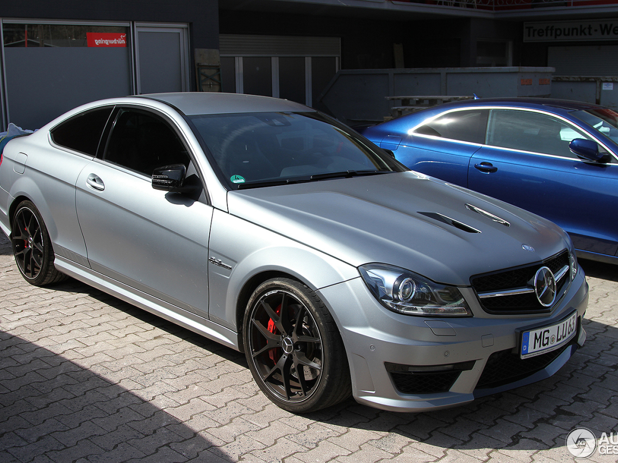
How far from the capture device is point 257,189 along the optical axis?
13.0ft

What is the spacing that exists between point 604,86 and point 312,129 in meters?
15.0

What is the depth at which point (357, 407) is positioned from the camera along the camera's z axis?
3.69 meters

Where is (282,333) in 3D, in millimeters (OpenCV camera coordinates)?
(-136, 533, 3510)

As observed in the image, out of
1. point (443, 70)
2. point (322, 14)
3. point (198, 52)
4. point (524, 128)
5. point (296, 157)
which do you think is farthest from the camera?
point (322, 14)

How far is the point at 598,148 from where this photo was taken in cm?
585

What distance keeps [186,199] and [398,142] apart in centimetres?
364

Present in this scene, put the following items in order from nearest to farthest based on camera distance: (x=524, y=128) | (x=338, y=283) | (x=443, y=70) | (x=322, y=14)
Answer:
(x=338, y=283) → (x=524, y=128) → (x=443, y=70) → (x=322, y=14)

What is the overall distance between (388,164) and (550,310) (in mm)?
1758

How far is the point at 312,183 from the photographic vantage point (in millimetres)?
4196

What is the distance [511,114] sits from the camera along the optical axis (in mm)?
6557

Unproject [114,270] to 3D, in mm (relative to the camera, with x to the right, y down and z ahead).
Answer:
(-1322, 267, 4569)

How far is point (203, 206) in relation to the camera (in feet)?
12.9

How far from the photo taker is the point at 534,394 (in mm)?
3852

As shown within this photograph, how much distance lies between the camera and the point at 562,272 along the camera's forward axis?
379 cm

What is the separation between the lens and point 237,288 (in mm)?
3678

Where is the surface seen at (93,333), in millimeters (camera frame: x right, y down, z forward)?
(-1507, 714, 4679)

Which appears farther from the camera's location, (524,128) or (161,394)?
(524,128)

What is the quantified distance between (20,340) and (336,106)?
595 inches

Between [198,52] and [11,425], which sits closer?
[11,425]

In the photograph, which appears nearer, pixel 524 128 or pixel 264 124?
pixel 264 124

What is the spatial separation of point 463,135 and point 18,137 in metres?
4.21

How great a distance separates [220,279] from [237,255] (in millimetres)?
202
